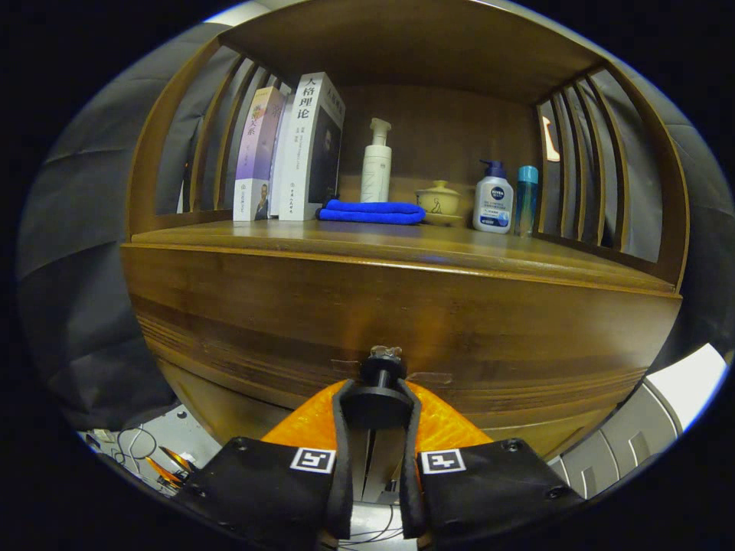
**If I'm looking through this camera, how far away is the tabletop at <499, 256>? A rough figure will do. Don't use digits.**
Twelve centimetres.

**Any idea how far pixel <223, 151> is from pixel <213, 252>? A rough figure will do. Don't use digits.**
Twenty-six centimetres.

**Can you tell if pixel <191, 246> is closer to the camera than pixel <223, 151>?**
Yes.

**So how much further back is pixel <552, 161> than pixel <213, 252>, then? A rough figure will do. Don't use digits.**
Nineteen centimetres.

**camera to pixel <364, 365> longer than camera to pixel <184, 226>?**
No.

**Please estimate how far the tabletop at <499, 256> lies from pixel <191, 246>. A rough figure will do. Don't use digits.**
Twenty centimetres.

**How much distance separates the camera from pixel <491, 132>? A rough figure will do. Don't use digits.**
Thirty-eight centimetres.

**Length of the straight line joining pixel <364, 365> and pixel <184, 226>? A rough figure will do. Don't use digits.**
Twenty-eight centimetres.

